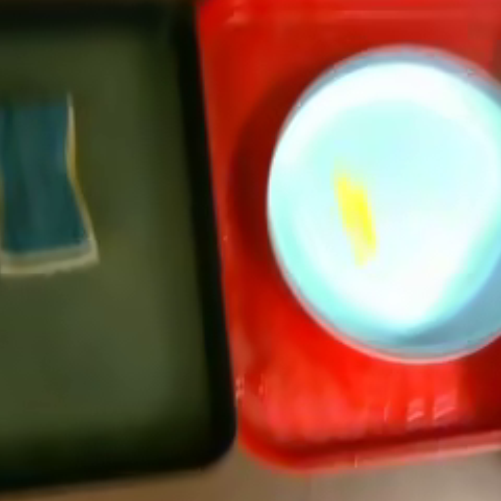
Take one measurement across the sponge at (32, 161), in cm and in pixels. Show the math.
Real size ≈ 9.8 cm
Opposite edges: (22, 100), (50, 271)
Size in the image = sqrt((50 - 22)^2 + (271 - 100)^2) = 173 px
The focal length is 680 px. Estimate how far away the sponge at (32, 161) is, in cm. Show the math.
Depth = focal length * real size / size in the image = 680 * 9.8 / 173 = 38.5 cm
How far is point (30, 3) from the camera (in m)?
0.390
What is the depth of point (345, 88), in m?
0.425
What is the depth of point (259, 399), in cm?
40.5
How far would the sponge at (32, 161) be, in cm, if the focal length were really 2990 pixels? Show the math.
Depth = focal length * real size / size in the image = 2990 * 9.8 / 173 = 169.4 cm
